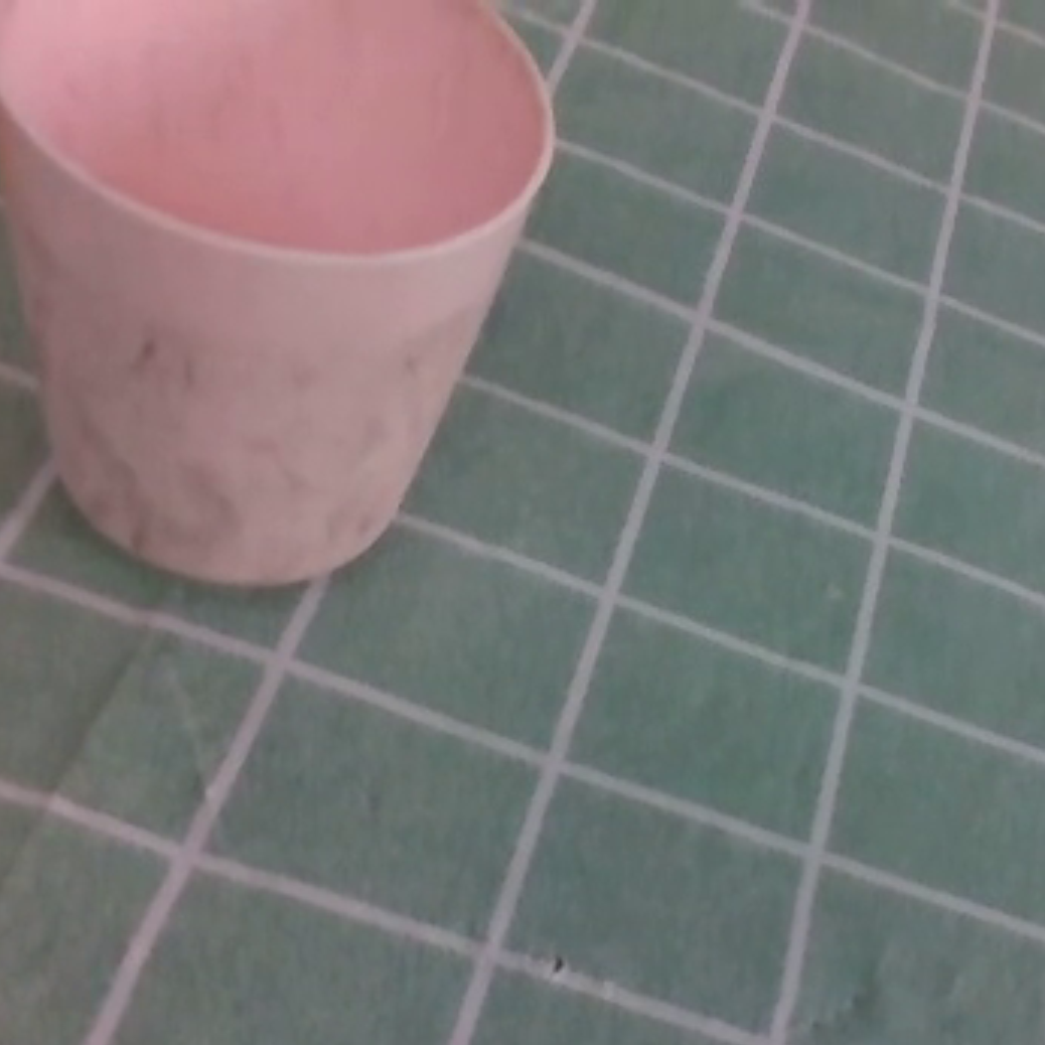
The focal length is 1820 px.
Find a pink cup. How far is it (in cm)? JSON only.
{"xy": [267, 194], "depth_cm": 31.7}
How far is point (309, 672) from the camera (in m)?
0.310
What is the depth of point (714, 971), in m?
0.304
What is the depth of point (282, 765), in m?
0.299
